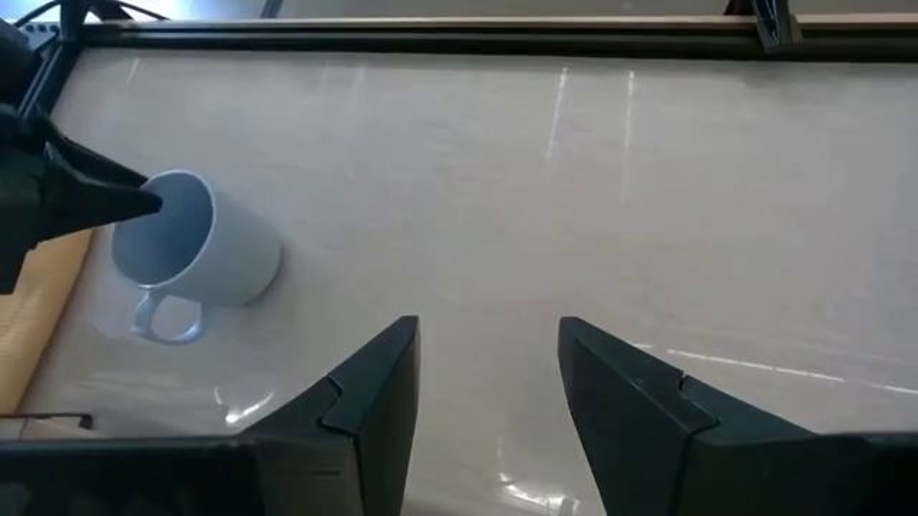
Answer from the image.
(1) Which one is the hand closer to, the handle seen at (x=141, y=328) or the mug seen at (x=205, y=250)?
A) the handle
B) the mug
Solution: B)
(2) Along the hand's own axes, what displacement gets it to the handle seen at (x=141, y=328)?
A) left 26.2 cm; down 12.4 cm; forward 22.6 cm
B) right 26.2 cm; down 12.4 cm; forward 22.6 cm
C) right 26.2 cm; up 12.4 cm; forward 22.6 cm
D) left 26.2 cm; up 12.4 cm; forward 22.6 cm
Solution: A)
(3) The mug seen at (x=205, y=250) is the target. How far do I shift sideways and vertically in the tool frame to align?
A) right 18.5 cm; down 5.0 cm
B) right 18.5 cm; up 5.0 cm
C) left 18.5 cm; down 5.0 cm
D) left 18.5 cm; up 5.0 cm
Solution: C)
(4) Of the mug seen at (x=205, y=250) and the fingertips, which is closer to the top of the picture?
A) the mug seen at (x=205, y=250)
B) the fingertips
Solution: A)
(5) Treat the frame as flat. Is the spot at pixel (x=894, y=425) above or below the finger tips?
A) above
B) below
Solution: B)
